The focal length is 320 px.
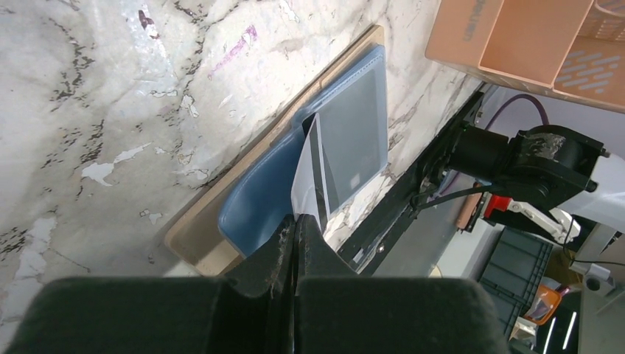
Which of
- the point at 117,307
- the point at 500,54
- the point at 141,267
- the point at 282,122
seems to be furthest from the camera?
the point at 500,54

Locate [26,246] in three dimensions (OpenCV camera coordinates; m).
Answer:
(-0.081, 0.018, 0.088)

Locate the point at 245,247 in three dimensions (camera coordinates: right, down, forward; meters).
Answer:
(-0.030, 0.029, 0.138)

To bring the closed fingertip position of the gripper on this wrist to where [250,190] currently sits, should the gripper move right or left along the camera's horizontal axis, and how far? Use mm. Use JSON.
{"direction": "left", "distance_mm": 20}

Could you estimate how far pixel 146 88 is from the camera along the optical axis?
9.7cm

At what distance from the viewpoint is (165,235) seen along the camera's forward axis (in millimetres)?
124

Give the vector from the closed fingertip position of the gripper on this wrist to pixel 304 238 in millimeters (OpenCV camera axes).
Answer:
(3, 1, -40)

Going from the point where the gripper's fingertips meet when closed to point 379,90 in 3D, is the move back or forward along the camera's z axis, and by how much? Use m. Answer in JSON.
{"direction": "forward", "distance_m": 0.037}

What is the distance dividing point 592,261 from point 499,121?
376 millimetres

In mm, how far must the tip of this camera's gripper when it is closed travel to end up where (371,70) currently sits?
89

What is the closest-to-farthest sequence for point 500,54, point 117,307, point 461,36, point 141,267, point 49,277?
point 117,307 < point 49,277 < point 141,267 < point 461,36 < point 500,54

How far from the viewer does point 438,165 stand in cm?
39.5

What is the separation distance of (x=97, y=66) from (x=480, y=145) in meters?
0.405

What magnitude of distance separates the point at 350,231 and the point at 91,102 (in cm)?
22.6

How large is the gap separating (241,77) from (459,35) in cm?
19.0

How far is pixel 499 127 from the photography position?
0.688 m

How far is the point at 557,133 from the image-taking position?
0.352 meters

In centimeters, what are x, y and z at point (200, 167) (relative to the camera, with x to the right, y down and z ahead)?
(-4.5, -0.5, 12.4)

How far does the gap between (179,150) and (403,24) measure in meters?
0.169

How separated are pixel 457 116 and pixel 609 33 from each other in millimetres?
194

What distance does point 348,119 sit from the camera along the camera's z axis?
17.7cm

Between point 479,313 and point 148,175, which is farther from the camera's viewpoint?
point 148,175

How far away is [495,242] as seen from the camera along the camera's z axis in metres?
2.551

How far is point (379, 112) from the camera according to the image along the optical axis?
7.81 inches

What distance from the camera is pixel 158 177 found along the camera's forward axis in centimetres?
11.2

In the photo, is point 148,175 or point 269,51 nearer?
point 148,175
